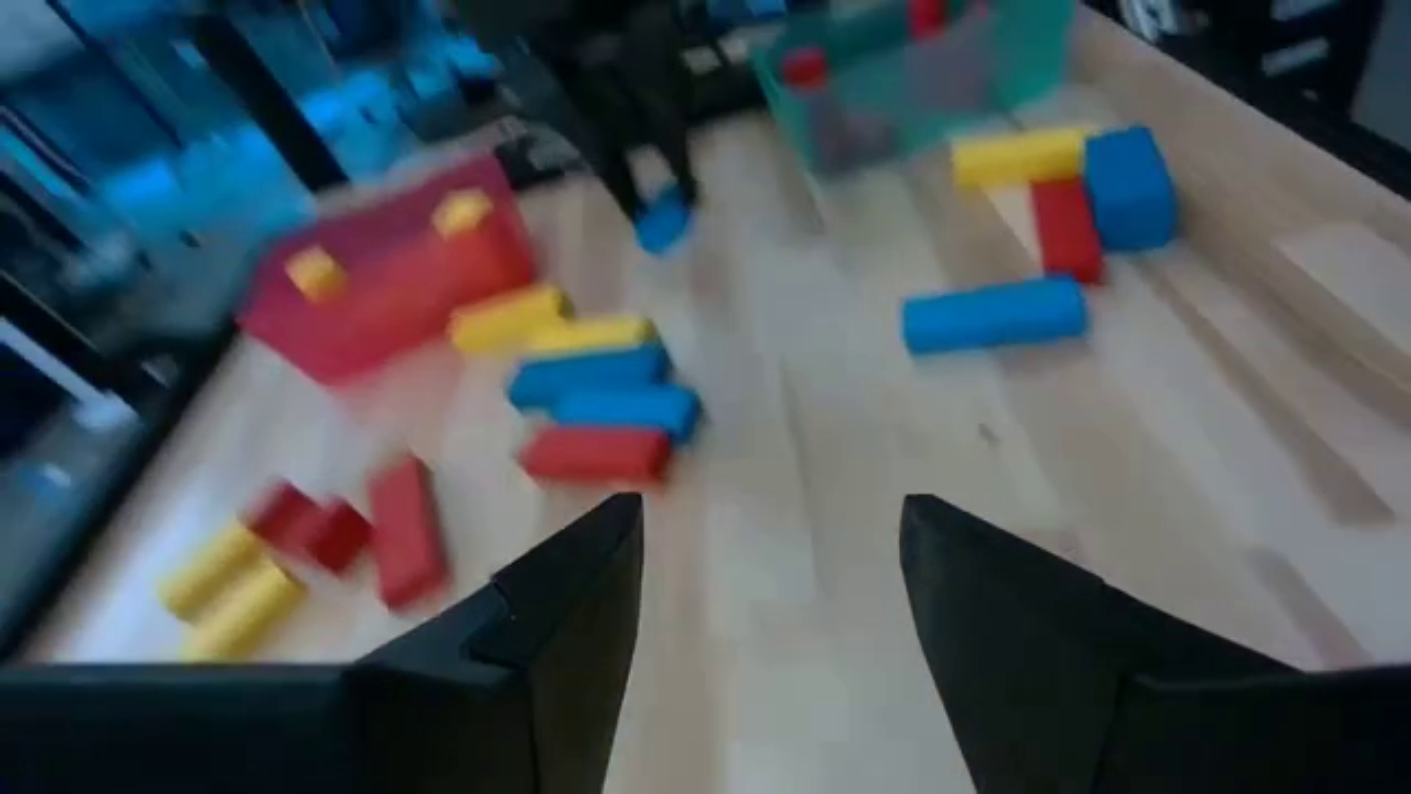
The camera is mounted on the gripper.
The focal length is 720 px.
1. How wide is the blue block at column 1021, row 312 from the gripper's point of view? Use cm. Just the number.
2.6
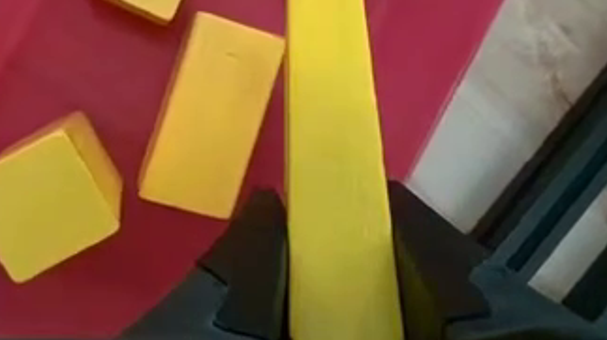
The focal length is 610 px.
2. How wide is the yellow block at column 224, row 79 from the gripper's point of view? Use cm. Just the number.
3.0
